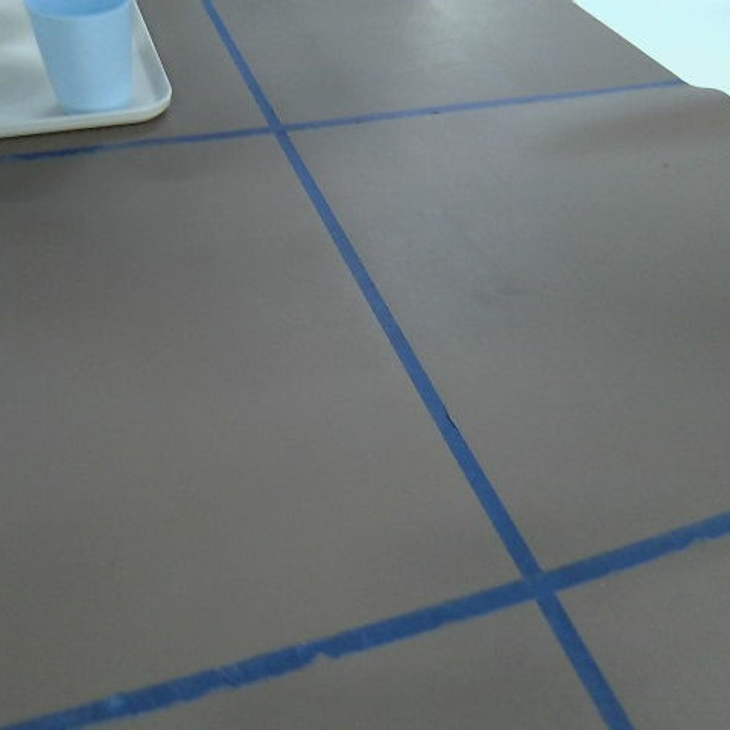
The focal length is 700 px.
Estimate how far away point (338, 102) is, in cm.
60.0
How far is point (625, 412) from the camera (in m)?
0.380
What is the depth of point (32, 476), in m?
0.337
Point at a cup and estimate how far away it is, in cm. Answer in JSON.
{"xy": [85, 41], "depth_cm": 50.3}
